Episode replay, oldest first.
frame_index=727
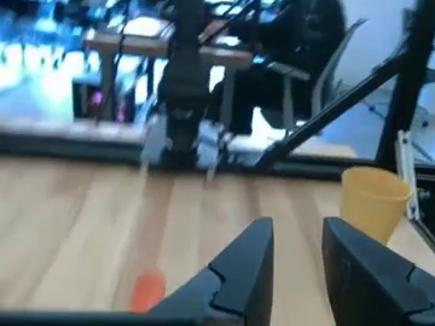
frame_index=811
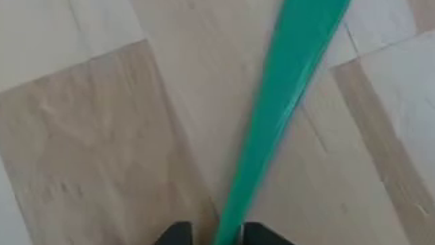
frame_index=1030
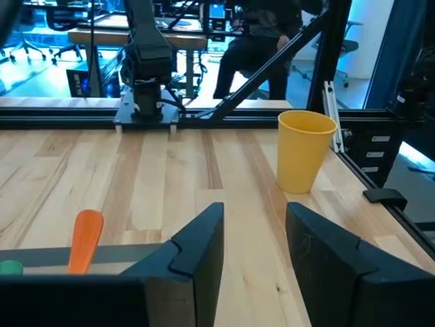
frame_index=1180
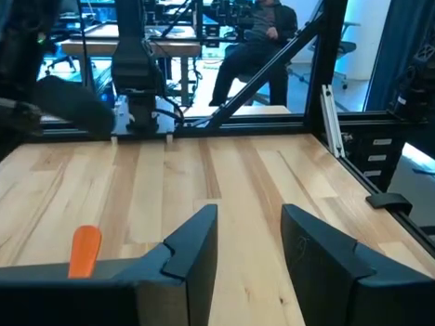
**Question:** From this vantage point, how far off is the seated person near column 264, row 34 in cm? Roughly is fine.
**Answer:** ~194 centimeters

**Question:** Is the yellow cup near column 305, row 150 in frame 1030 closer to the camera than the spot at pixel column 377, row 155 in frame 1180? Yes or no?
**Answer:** yes

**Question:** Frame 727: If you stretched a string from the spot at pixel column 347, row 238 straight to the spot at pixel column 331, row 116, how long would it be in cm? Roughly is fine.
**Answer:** ~57 centimeters

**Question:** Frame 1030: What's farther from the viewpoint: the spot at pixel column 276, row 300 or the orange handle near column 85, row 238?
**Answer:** the spot at pixel column 276, row 300

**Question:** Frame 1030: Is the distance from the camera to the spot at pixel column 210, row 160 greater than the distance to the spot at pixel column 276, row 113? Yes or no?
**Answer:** no

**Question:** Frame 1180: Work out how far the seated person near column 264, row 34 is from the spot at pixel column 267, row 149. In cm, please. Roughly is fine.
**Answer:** ~159 centimeters

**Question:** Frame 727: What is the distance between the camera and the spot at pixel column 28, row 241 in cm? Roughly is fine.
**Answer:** ~47 centimeters

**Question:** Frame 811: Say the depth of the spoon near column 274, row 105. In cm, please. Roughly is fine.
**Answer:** ~11 centimeters

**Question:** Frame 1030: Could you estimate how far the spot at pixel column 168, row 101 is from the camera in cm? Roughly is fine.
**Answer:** ~61 centimeters

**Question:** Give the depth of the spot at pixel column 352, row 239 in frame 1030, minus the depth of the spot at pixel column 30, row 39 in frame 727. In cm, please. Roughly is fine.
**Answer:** -418 centimeters

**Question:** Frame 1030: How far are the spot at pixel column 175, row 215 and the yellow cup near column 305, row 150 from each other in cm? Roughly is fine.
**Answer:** ~19 centimeters

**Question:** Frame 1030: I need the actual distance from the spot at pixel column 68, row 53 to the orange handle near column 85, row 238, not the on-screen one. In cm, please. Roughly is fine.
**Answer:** ~479 centimeters

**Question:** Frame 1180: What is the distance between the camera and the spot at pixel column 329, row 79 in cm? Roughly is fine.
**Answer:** ~60 centimeters

